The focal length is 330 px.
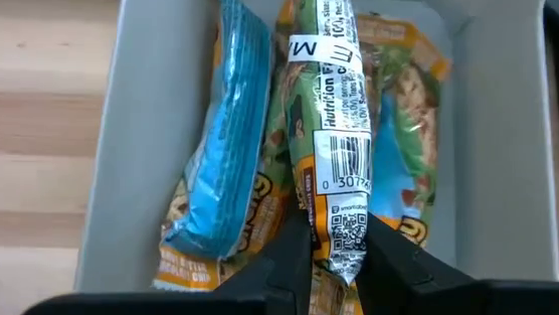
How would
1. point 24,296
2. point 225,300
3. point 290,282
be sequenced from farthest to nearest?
point 24,296
point 290,282
point 225,300

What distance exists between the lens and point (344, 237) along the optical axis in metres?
0.08

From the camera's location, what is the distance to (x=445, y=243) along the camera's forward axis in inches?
5.68

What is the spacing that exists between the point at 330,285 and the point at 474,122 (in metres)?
0.10

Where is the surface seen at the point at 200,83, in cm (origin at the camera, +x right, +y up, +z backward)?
(-3.6, 3.4, -15.2)

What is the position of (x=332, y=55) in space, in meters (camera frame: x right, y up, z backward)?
(0.016, 0.030, -0.095)

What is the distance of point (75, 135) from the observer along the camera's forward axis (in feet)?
0.48

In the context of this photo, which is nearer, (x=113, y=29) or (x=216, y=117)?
(x=216, y=117)

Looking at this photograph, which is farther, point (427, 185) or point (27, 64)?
point (27, 64)

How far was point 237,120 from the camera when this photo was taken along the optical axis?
11.4 cm

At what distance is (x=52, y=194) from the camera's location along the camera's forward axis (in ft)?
0.47

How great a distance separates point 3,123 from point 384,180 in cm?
16.3

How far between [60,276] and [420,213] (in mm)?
147

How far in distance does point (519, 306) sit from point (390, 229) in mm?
51

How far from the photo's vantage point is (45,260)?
139 millimetres

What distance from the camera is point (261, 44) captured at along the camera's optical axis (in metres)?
0.13

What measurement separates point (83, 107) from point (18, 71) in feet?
0.11

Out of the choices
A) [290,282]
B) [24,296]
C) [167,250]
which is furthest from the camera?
[24,296]

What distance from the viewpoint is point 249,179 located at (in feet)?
0.37

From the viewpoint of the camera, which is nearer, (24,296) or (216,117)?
(216,117)

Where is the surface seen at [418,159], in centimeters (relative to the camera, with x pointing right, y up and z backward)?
(5.3, -0.1, -12.0)

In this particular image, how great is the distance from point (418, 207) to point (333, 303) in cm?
5.0

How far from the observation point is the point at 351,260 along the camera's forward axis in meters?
0.08
